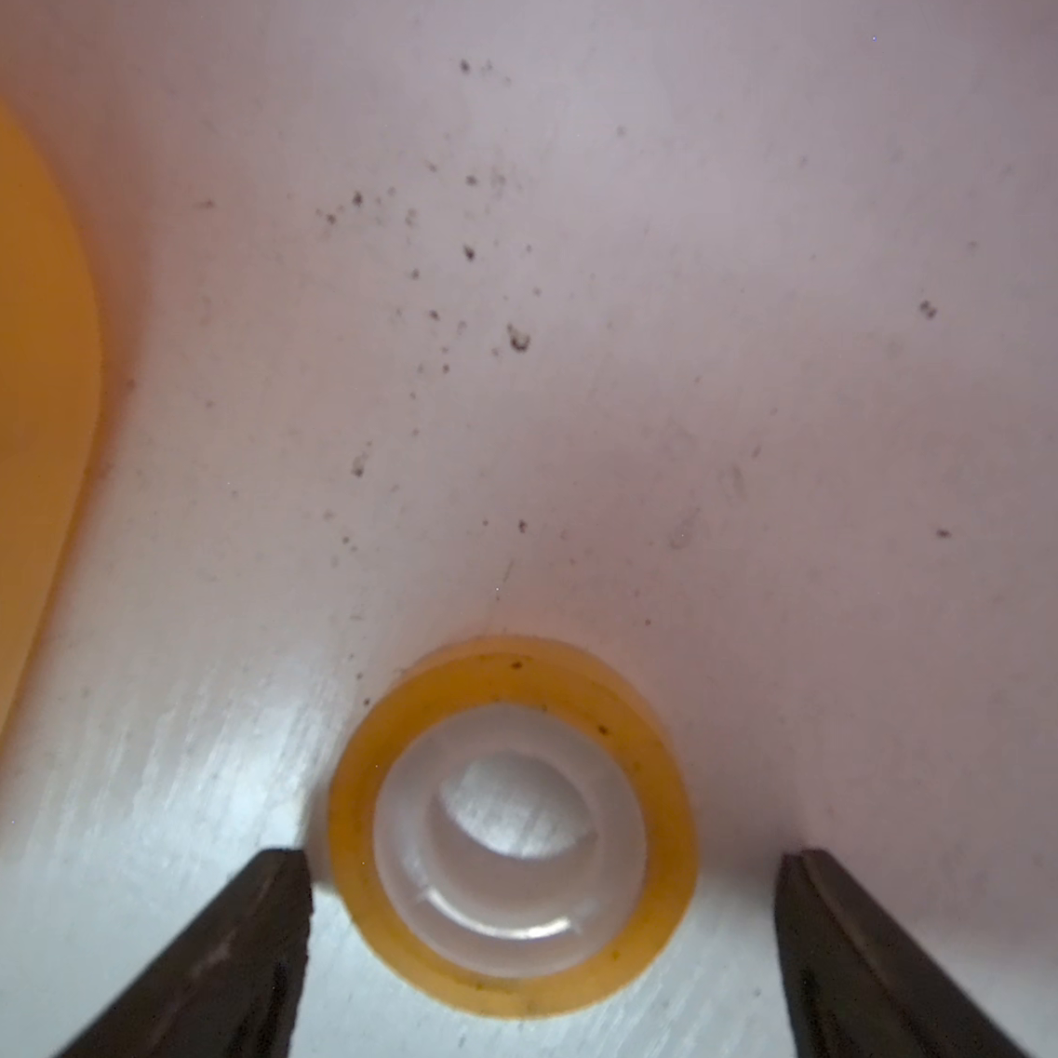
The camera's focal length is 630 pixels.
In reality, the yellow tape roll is 54 mm wide.
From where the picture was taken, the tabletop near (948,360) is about 83 mm away.
